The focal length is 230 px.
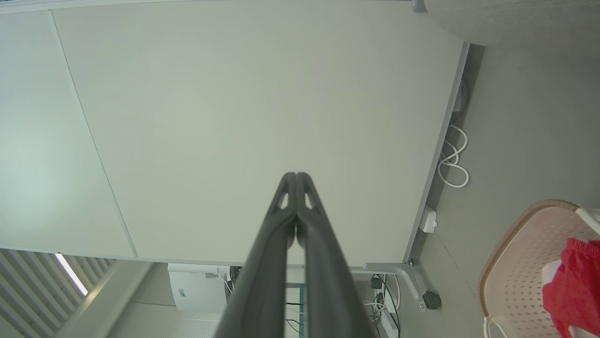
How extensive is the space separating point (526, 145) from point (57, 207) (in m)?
1.60

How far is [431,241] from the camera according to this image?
90.1cm

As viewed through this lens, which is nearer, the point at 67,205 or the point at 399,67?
the point at 399,67

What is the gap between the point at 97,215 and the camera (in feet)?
3.02

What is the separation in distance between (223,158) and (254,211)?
0.779 feet

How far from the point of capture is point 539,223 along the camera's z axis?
0.35m

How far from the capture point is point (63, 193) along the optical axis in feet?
2.88

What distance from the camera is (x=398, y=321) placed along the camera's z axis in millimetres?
1197

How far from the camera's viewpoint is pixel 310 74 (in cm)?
65.6

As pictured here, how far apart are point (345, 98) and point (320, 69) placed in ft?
0.37

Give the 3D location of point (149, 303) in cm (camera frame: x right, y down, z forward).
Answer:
(-183.2, 167.1, 273.3)

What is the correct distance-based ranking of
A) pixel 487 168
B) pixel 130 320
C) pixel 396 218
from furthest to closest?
pixel 130 320 > pixel 396 218 > pixel 487 168

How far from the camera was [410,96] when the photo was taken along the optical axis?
2.212 feet

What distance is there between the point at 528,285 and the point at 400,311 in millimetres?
922

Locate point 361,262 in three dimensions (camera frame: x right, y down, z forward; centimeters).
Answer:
(27.3, 41.7, 99.3)

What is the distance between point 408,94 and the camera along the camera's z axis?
2.205 feet

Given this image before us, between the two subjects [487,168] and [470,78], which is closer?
[487,168]

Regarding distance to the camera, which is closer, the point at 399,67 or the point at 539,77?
the point at 539,77

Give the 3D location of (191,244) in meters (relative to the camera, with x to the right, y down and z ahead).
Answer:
(-0.455, 0.332, 0.971)

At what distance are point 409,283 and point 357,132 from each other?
0.66 metres

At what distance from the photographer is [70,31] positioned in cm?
60.3

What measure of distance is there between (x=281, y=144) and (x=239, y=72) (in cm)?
24.6

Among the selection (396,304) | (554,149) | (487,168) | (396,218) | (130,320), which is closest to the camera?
(554,149)
